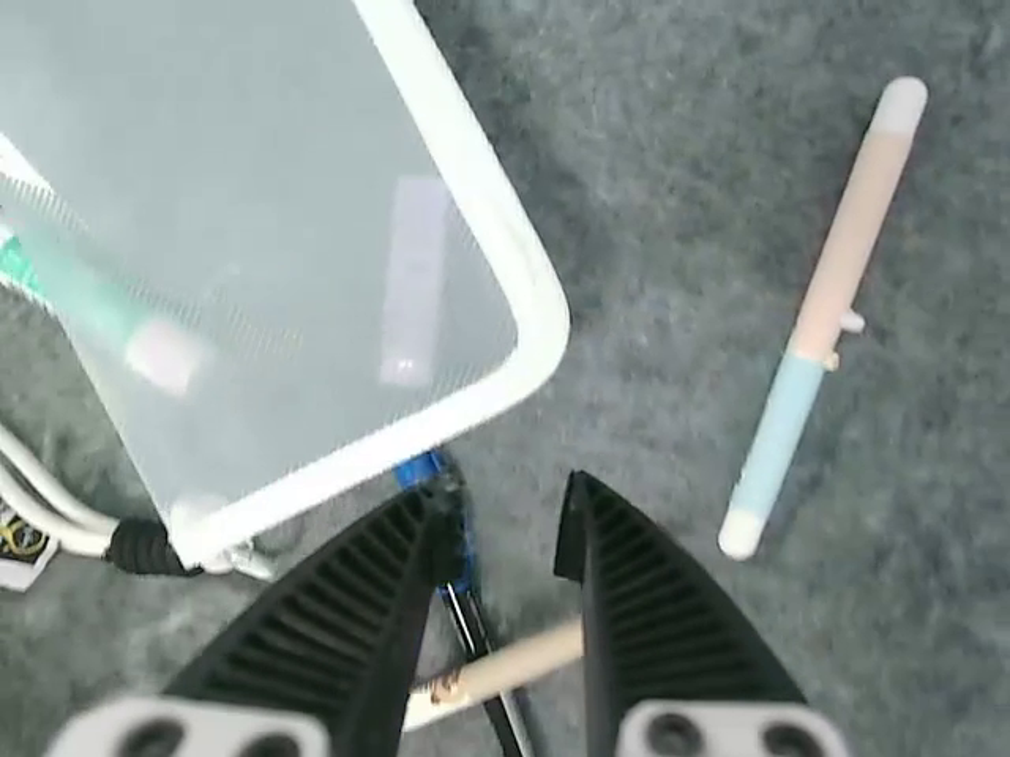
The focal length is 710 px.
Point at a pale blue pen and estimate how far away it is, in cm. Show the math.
Pixel: (826, 316)
Opposite edges: (741, 558), (919, 80)
Span in the image = sqrt((919 - 741)**2 + (558 - 80)**2) = 510 px
Actual span ~ 14.4 cm
Depth = focal length * actual span / span in the image = 710 * 14.4 / 510 = 20.0 cm
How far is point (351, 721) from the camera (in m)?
0.08
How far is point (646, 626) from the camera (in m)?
0.09
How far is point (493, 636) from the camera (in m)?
0.23
